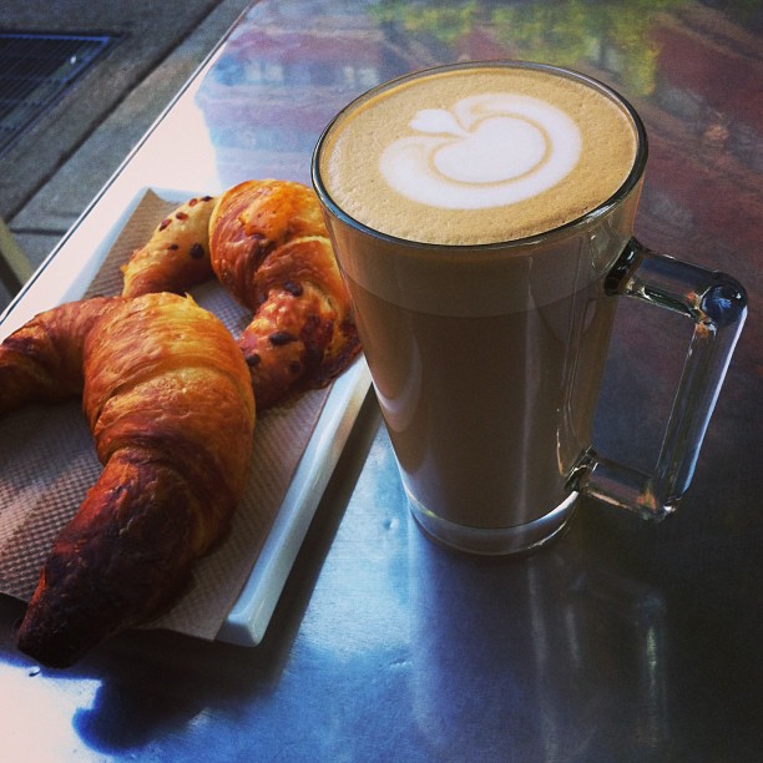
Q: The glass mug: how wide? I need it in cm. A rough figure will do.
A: 13 centimetres
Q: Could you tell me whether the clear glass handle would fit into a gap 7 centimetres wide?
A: yes
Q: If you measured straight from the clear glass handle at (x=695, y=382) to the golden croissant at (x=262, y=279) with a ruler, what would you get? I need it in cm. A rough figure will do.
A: 19 centimetres
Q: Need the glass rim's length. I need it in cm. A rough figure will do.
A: 9 centimetres
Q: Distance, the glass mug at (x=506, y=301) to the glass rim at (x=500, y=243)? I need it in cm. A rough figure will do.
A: 2 centimetres
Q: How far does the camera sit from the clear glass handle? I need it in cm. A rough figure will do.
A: 34 centimetres
